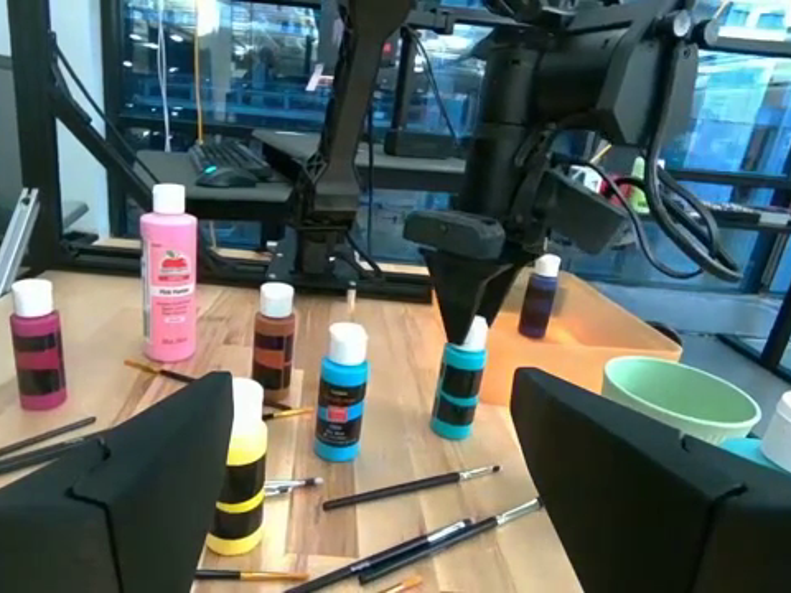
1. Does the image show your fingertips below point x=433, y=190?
yes
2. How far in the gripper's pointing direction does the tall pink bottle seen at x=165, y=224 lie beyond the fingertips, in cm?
36.1
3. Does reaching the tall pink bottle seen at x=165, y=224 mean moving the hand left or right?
left
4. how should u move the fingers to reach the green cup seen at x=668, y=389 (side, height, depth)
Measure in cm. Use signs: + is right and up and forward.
(21.1, -12.5, 21.0)
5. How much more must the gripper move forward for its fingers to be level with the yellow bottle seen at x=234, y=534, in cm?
13.5
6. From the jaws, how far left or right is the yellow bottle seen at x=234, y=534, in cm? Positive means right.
-6.5
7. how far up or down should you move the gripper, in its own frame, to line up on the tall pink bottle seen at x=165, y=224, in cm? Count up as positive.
-5.0
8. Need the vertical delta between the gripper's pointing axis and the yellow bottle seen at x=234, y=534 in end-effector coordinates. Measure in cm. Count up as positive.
-17.4
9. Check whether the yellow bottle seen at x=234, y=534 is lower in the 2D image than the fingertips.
yes
